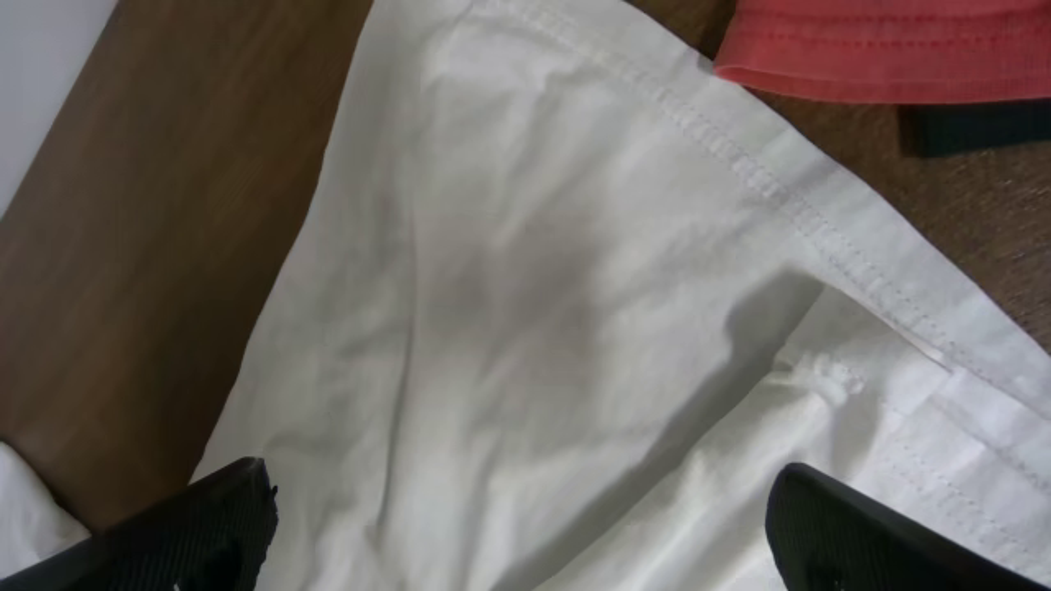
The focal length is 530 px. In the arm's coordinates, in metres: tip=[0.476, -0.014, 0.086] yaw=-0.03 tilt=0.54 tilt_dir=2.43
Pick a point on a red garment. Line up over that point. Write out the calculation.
Red garment: pixel (826, 50)
Spot straight below the gripper: (640, 373)
Offset right in the image ≈ 0.050 m
Offset up in the image ≈ 0.097 m
Image right, in the arm's axes = (cos(yaw), sin(yaw)) = (cos(-0.03), sin(-0.03)) = (1.000, -0.030)
Image up, in the arm's axes = (-sin(yaw), cos(yaw)) = (0.030, 1.000)
Move = offset right × image right + offset up × image up = 0.050 × (1.000, -0.030) + 0.097 × (0.030, 1.000) = (0.053, 0.096) m
Goal = tip + move = (0.476, -0.014) + (0.053, 0.096) = (0.529, 0.082) m
Length of the move = √(0.053² + 0.096²) = 0.110 m
Lined up to begin with (within 0.02 m)? 0.110 ≥ 0.02, so no
